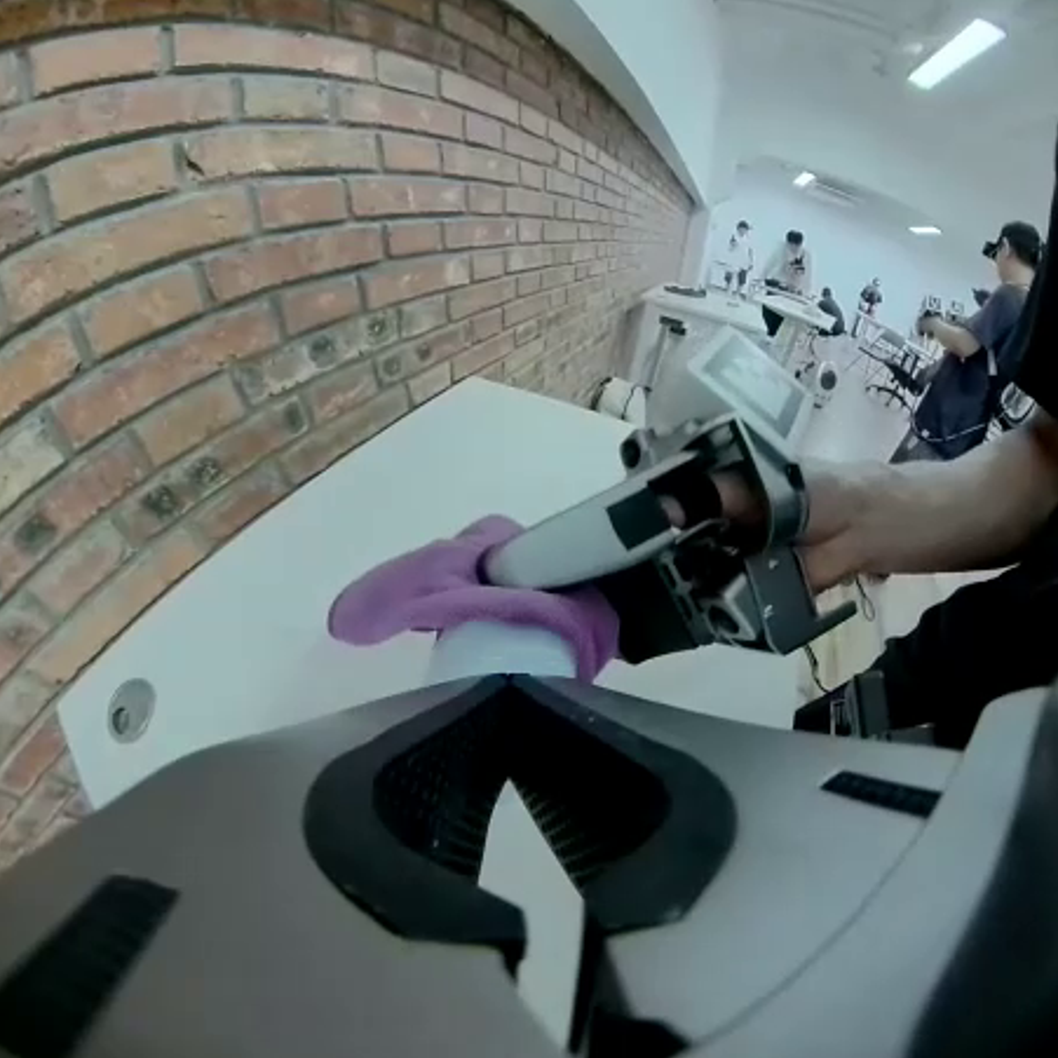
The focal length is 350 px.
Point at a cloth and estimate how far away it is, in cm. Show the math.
Location: (435, 585)
Edges: (371, 571), (610, 608)
Size in pixels = √((610 - 371)² + (608 - 571)²) = 242 px
Actual size ≈ 10.3 cm
Distance from the camera = focal length · actual size / size in pixels = 350 · 10.3 / 242 = 14.9 cm
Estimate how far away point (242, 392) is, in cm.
32.8
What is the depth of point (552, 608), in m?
0.129
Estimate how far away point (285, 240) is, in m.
0.293
